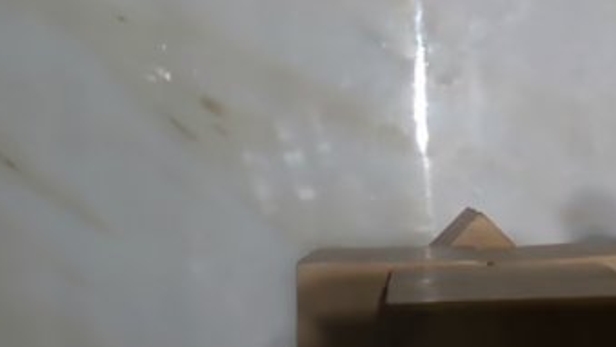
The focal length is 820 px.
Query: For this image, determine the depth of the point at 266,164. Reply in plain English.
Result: Its depth is about 0.366 metres.
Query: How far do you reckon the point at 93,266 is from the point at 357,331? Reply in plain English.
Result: Just about 0.172 metres.
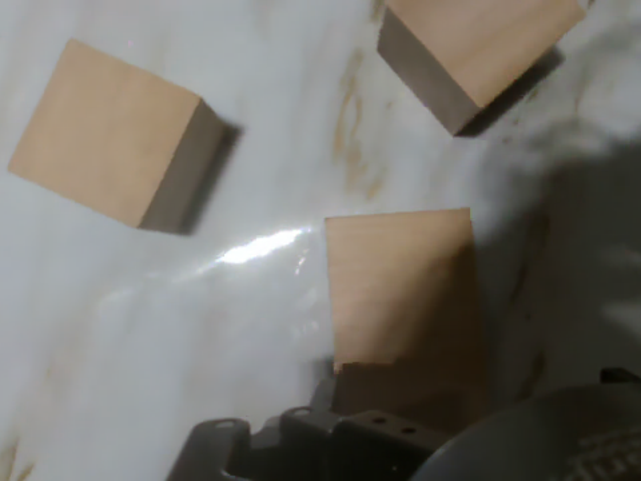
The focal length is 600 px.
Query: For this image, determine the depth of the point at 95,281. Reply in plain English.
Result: Its depth is about 0.306 metres.
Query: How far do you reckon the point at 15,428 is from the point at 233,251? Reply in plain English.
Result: Just about 0.134 metres.
